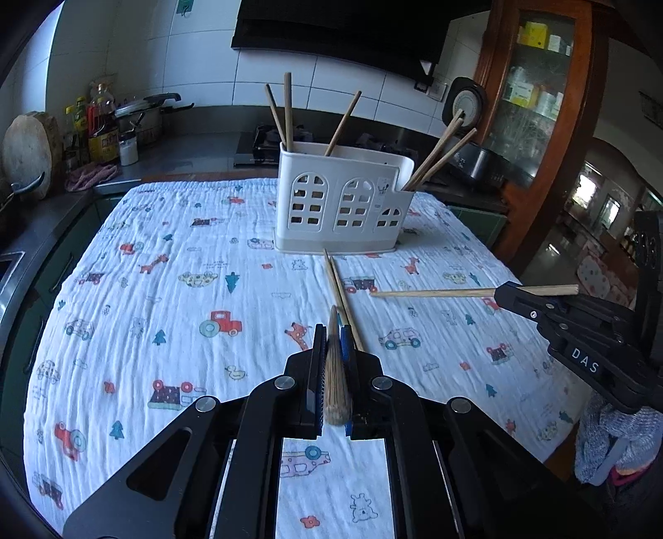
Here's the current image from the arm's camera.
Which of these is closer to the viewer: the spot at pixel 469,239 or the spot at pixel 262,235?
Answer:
the spot at pixel 262,235
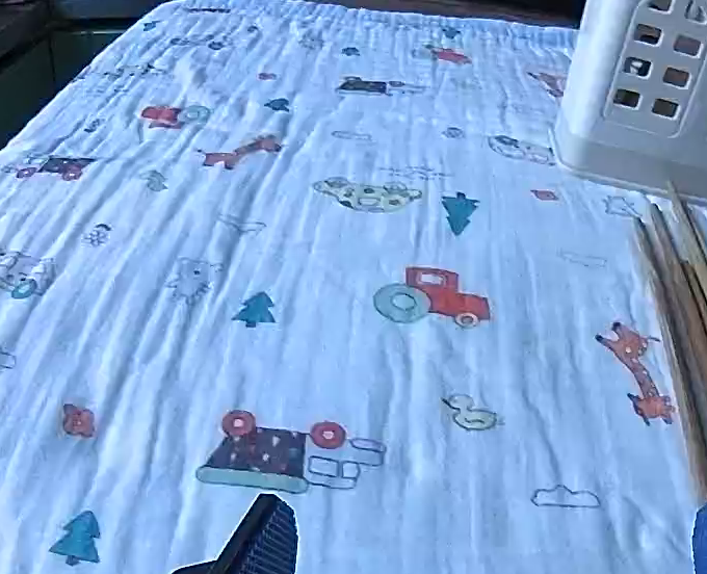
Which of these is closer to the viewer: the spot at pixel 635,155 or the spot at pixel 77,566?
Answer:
the spot at pixel 77,566
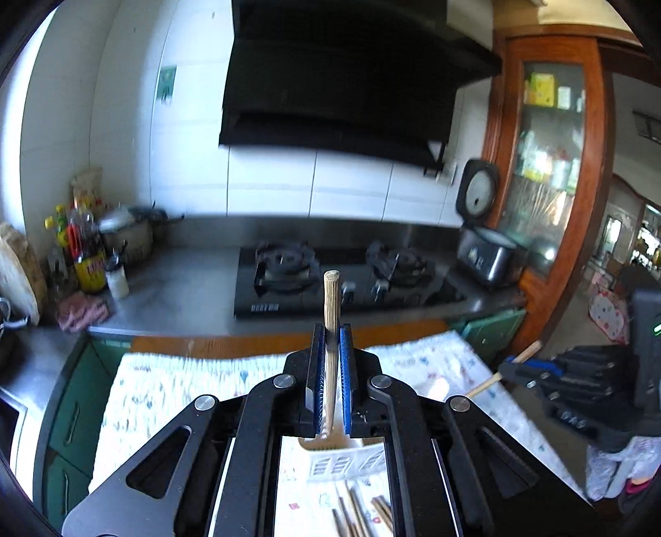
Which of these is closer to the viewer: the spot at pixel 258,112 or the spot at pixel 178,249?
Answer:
the spot at pixel 258,112
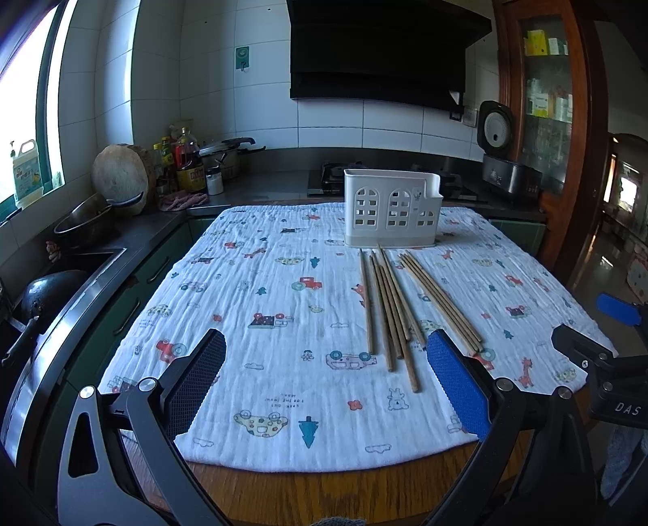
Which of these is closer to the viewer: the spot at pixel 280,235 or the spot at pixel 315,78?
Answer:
the spot at pixel 280,235
